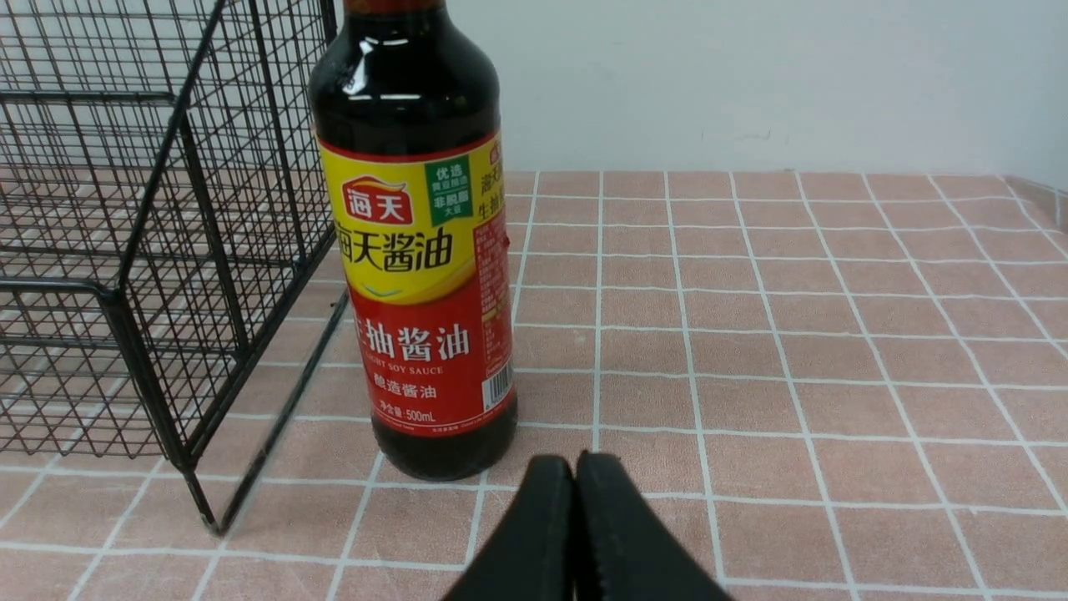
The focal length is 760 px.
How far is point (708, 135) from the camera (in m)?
0.586
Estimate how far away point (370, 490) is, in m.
0.336
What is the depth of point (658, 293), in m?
0.463
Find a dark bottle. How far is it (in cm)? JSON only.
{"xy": [402, 88], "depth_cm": 23.5}
